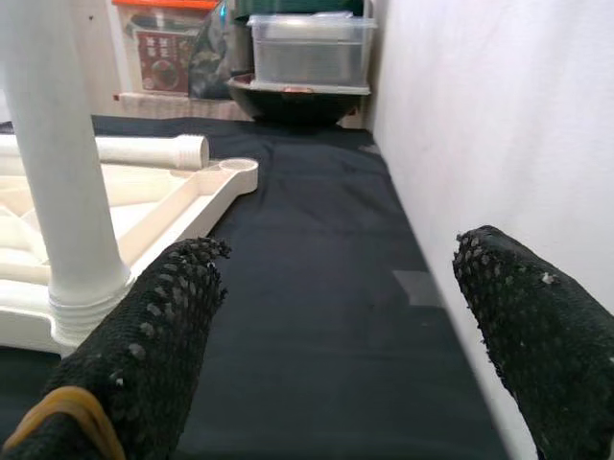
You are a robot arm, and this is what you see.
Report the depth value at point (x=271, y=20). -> 82.7 cm
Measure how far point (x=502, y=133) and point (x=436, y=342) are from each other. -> 16.6 cm
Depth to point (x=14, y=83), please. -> 16.3 cm
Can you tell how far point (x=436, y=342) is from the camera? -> 30.9 cm
